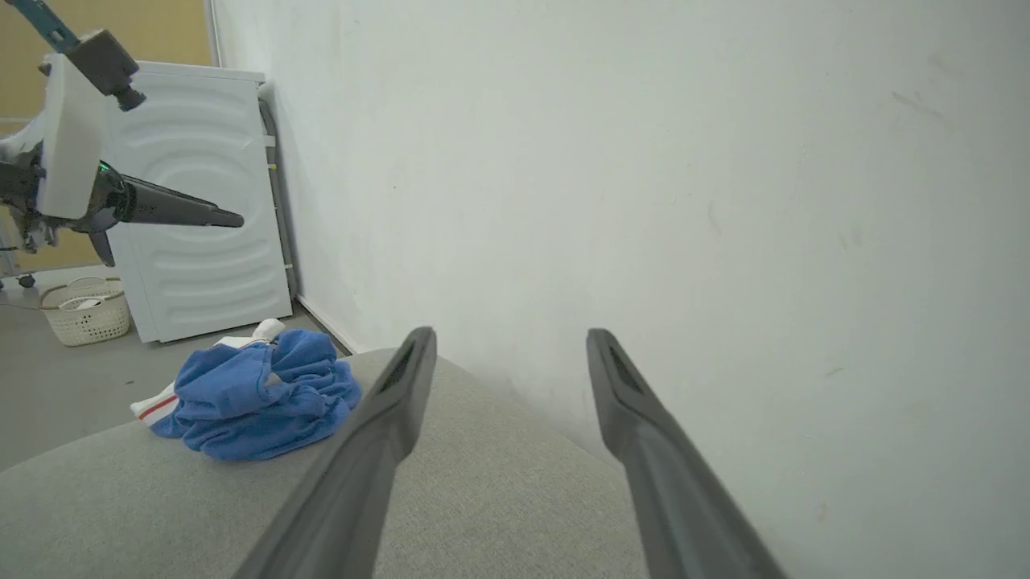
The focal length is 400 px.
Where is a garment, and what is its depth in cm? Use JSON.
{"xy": [257, 397], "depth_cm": 30.8}
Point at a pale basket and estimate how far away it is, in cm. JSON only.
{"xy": [85, 310], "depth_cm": 127.5}
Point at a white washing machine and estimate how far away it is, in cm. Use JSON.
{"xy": [211, 277], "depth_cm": 135.5}
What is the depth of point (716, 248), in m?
0.346
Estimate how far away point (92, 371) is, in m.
1.174
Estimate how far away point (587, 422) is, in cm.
51.6
